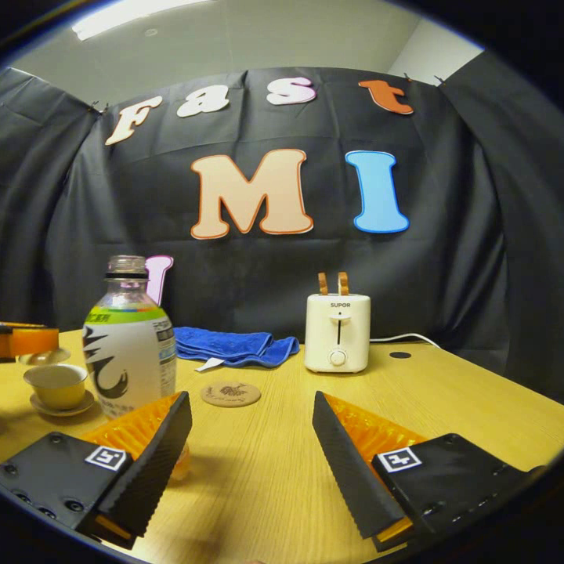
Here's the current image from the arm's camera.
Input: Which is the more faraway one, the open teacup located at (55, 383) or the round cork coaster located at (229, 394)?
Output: round cork coaster
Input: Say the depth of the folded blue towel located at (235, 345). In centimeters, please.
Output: 63.0
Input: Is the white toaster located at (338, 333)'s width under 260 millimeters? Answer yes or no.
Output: yes
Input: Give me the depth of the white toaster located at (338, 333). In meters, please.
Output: 0.449
